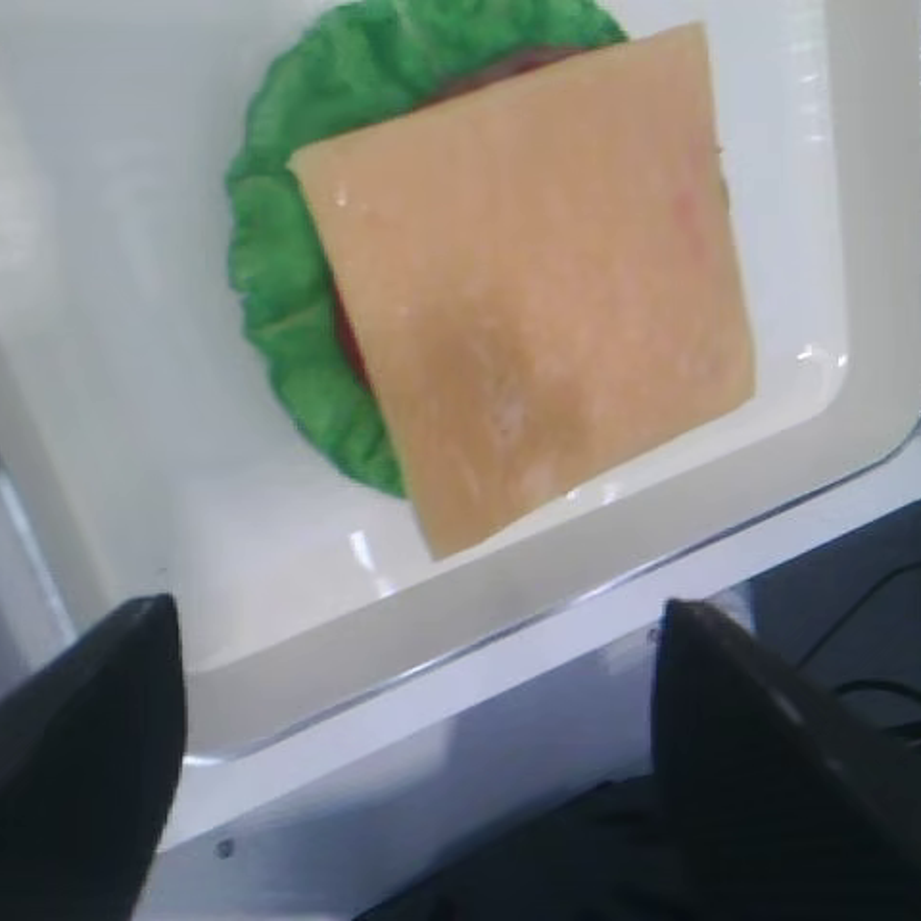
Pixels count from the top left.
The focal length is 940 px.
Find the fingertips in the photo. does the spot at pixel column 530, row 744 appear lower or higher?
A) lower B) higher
A
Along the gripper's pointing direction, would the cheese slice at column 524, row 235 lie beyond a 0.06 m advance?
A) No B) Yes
B
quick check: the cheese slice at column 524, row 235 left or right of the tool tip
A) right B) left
A
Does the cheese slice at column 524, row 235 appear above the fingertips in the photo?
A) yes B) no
A
